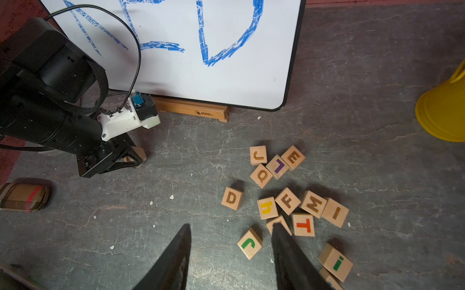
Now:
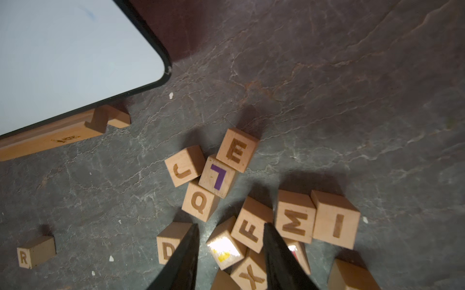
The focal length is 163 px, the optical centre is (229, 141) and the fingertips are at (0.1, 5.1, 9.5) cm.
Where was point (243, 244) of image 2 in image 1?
[280, 208]
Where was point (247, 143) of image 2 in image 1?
[301, 155]
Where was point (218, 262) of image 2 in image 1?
[261, 213]
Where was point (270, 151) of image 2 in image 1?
[306, 168]
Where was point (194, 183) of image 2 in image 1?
[263, 165]
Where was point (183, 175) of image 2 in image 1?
[258, 158]
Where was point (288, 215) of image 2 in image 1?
[311, 199]
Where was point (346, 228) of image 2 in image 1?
[340, 215]
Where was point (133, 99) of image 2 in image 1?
[235, 110]
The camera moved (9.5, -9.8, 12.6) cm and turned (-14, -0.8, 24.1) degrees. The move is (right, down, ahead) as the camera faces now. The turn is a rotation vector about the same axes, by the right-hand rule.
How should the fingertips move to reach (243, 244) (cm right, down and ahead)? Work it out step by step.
In image 1: (280, 208)
Lens distortion: small
With the camera's turn undone = (280, 208) rotated by (14, 0.8, -24.1) degrees = (294, 141)
Disparity in y = 141 - 244 = -103 px
Pixels from centre = 141 - 141 = 0 px
Depth = (focal length * move down - pixels from centre * move ahead) / disparity = (163 * (-9.8) - 0 * 12.6) / (-103) = (-1597.4 - 0) / (-103) = -1597.4 / (-103) = 15.5 cm
Right of the camera ≈ 1.3 cm
Down from the camera ≈ 9.2 cm
From the fingertips = (right, down, depth) - fingertips = (1.3, 9.2, 15.5) - (0.1, 5.1, 9.5) = (1.2, 4.1, 6.0) cm
Between the fingers? no
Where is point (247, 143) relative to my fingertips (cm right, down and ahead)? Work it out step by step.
In image 1: (301, 155)
Lens distortion: small
With the camera's turn undone = (301, 155) rotated by (14, 0.8, -24.1) degrees = (297, 83)
Disparity in y = 83 - 143 = -60 px
Pixels from centre = 83 - 141 = -58 px
Depth = (focal length * move down - pixels from centre * move ahead) / disparity = (163 * (-9.8) - (-58) * 12.6) / (-60) = (-1597.4 - (-730.8)) / (-60) = -866.6 / (-60) = 14.4 cm
Right of the camera = (x - centre x) * depth / focal length = (247 - 229) * 14.4 / 163 = 1.6 cm
Down from the camera = (y - centre y) * depth / focal length = (143 - 141) * 14.4 / 163 = 0.2 cm
From the fingertips = (right, down, depth) - fingertips = (1.6, 0.2, 14.4) - (0.1, 5.1, 9.5) = (1.5, -4.9, 4.9) cm
Between the fingers? no
